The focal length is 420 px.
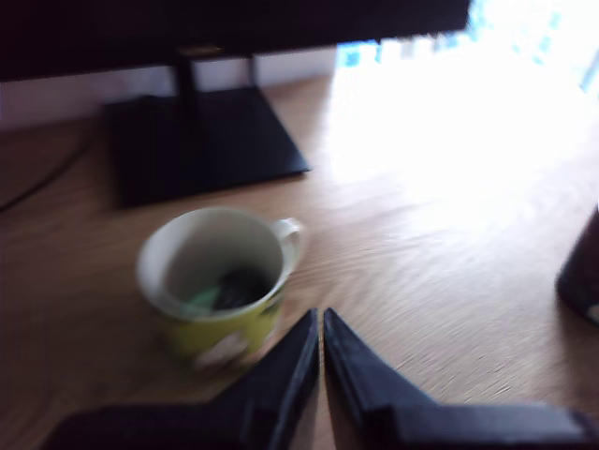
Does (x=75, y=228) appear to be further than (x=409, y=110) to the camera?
No

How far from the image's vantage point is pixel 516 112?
517 millimetres

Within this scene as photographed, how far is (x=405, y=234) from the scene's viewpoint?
0.37 metres

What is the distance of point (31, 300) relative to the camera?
30.1 cm

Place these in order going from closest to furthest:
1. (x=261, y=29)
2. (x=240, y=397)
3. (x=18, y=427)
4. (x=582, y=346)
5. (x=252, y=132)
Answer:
(x=240, y=397) → (x=18, y=427) → (x=582, y=346) → (x=261, y=29) → (x=252, y=132)

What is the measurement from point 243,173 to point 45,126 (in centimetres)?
22.4

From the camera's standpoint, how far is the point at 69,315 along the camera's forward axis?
0.965 ft

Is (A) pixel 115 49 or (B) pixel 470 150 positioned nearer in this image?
(A) pixel 115 49

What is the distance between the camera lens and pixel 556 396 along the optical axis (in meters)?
0.27

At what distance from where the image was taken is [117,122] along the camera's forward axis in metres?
0.45

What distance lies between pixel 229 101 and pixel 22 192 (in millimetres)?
228

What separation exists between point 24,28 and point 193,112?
0.18 metres

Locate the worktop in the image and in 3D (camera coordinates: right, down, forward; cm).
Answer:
[422, 254], at (10.2, 2.4, 35.1)

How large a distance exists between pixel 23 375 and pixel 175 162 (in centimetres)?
21.7

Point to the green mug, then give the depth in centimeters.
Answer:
(218, 290), 29.5 centimeters

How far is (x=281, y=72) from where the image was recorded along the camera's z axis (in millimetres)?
548

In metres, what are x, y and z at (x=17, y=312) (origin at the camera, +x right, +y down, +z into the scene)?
(-0.193, 0.060, 0.293)

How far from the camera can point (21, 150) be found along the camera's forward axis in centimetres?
41.7

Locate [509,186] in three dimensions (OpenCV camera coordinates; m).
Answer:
(0.206, -0.039, 0.420)
